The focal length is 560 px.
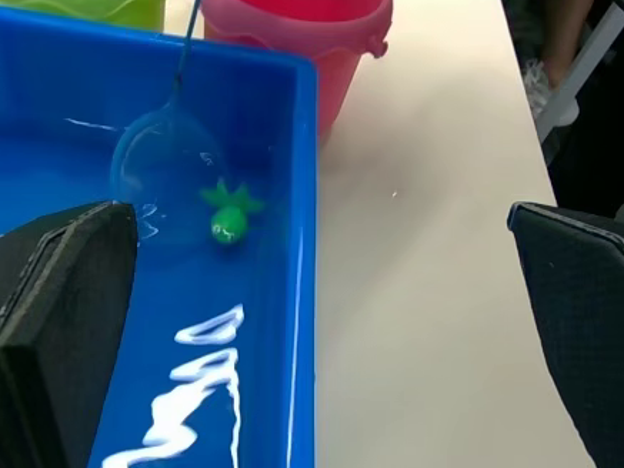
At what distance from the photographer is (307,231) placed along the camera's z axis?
218 mm

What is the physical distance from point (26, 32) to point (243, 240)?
0.147 meters

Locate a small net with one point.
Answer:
(159, 157)

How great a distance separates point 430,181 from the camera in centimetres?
36.8

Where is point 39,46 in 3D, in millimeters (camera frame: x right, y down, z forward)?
(-135, -93, 272)

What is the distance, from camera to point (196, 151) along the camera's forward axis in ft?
0.966

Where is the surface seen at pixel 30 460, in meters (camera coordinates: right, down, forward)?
(-0.032, 0.026, 0.061)

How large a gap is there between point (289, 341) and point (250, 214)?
0.114 metres

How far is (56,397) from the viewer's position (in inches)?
2.43

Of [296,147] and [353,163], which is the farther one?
[353,163]

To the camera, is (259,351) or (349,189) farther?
(349,189)

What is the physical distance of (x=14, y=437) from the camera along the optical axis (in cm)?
5.8

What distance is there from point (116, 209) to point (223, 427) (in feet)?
0.503

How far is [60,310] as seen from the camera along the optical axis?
0.206 feet

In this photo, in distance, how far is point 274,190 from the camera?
0.897 feet

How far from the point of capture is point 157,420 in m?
0.214

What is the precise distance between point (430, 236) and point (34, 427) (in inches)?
11.52

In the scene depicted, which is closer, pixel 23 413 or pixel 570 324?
pixel 23 413
